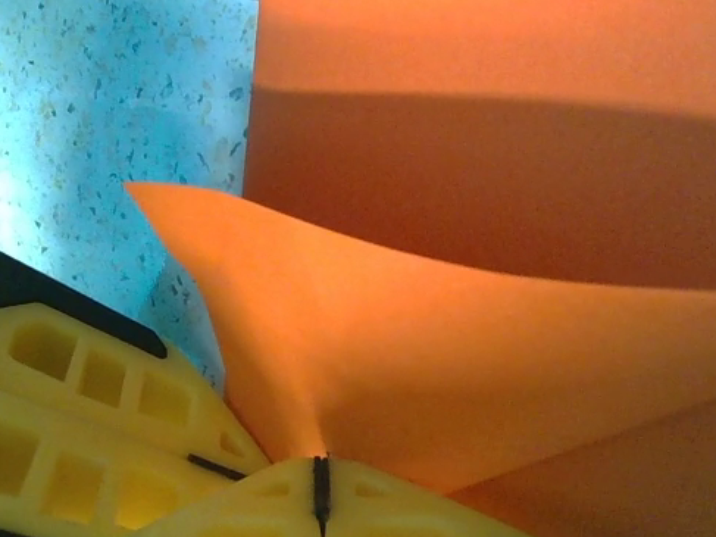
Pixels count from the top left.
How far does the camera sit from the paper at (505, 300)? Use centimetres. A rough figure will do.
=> 8 centimetres or so.
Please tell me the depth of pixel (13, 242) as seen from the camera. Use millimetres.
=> 169 millimetres.
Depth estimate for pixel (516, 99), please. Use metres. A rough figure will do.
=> About 0.08 metres from the camera.
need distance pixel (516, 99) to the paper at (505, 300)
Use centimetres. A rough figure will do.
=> Roughly 3 centimetres.
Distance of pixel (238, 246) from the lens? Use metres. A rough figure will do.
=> 0.10 metres, roughly.
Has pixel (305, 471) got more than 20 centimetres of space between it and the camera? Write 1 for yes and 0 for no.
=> 0
